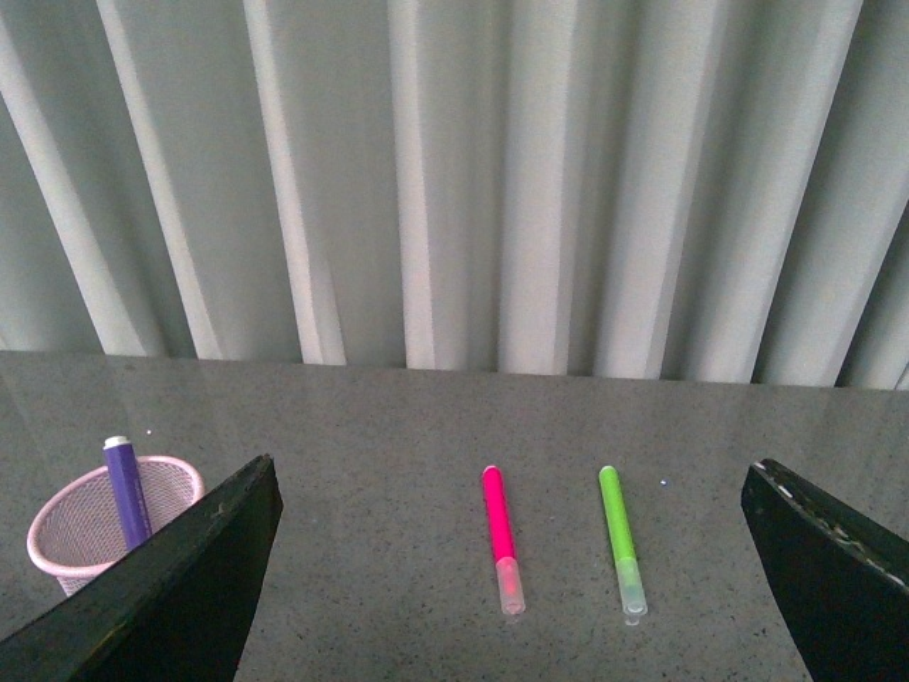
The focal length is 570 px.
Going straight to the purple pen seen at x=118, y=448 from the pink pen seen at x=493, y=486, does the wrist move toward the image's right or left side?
Left.

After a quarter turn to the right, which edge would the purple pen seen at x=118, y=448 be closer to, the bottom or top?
Top.

